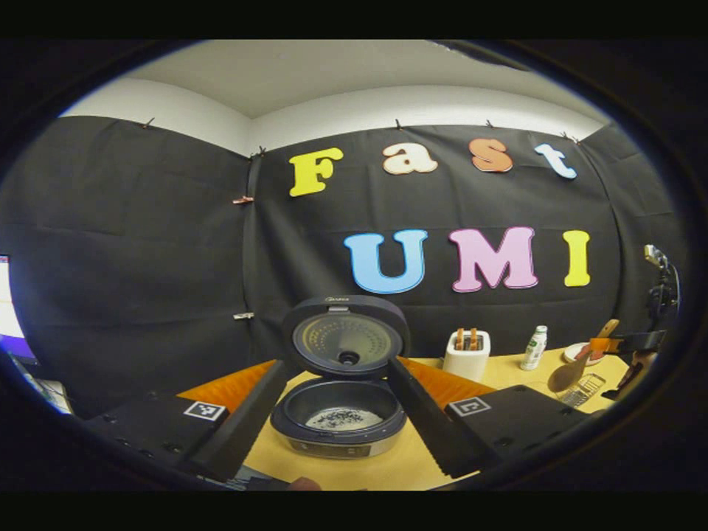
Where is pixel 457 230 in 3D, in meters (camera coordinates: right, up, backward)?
(0.420, 0.159, -0.876)

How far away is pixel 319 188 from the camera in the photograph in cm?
106.1

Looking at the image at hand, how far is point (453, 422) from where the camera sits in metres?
0.065

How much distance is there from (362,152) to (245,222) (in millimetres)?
731

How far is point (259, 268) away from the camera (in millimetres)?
1132

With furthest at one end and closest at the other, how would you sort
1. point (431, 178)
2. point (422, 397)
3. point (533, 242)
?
point (431, 178)
point (533, 242)
point (422, 397)

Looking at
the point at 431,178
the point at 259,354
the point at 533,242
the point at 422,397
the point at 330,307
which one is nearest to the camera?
the point at 422,397

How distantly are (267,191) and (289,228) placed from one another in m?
0.312

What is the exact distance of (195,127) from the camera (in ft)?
3.257

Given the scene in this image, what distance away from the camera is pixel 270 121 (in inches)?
52.84

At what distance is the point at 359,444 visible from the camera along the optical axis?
25.2 centimetres

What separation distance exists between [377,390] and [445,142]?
1127 millimetres

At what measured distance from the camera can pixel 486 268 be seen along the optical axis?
826mm

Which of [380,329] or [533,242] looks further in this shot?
[533,242]

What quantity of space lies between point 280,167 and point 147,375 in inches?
52.46

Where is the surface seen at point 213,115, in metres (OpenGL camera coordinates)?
(-0.938, 1.203, -1.097)

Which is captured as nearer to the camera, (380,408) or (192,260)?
(380,408)

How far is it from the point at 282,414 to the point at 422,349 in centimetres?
70.2

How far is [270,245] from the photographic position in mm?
1123

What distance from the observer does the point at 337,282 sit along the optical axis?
102.9 centimetres

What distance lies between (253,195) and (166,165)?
54.8cm

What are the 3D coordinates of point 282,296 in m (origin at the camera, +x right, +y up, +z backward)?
(-0.343, -0.169, -1.094)

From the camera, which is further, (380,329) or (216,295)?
(216,295)
